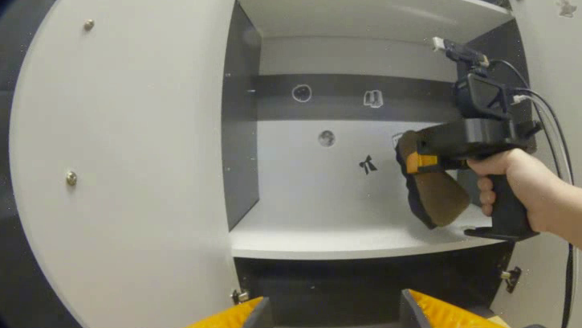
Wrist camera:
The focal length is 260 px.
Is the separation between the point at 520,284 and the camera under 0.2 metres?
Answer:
No
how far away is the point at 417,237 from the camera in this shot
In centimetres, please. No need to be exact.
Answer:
About 33 centimetres from the camera.
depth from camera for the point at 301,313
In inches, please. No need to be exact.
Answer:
Estimated at 17 inches.
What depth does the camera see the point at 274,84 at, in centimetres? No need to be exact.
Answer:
It's about 53 centimetres away.
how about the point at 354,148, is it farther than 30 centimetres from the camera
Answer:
Yes
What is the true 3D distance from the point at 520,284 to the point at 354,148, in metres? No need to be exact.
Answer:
Straight line: 0.46 metres.
